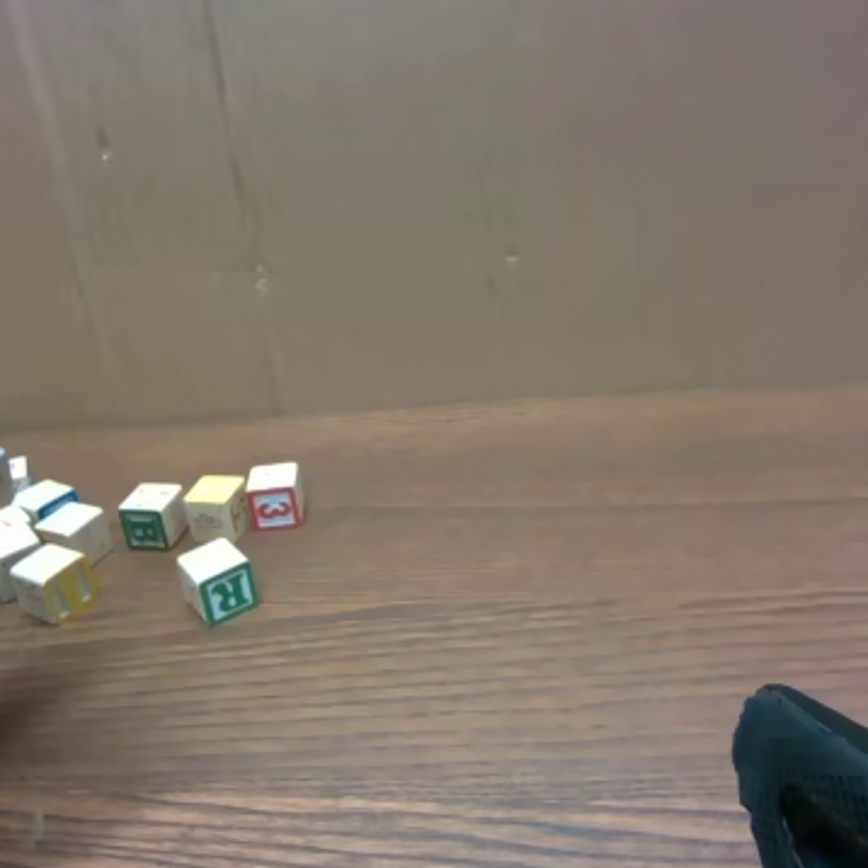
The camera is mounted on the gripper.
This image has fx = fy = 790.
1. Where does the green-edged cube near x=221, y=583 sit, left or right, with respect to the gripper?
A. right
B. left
B
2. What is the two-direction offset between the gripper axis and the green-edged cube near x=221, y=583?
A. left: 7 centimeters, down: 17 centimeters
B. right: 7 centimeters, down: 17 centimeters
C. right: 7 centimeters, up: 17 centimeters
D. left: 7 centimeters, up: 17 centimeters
A
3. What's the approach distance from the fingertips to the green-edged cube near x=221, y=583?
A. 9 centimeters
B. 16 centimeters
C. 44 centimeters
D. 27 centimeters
D
